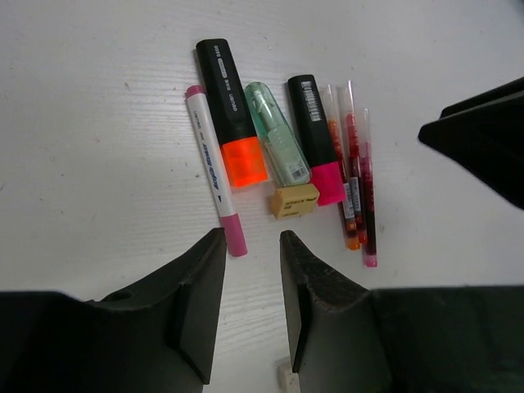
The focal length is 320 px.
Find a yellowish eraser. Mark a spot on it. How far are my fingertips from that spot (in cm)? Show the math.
Where the fingertips would meet: pixel (251, 236), depth ≈ 14.9 cm
Yellowish eraser: pixel (295, 201), depth ≈ 23.5 cm
Ahead = object depth - fingertip depth = 23.5 - 14.9 = 8.6 cm
Right of the fingertips ≈ 2.9 cm
Down from the fingertips ≈ -1.6 cm
Total distance = √(ahead² + right² + down²) = √(8.6² + 2.9² + (-1.6)²) = 9.2 cm
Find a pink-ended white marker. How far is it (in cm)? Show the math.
Location: (195, 97)
Edge pixels: (192, 86), (239, 255)
Size in pixels = √((239 - 192)² + (255 - 86)²) = 175 px
Actual size ≈ 12.1 cm
Depth = focal length × actual size / size in pixels = 320 × 12.1 / 175 = 22.1 cm
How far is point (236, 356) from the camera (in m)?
0.231
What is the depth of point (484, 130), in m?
0.180
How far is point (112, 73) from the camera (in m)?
0.202
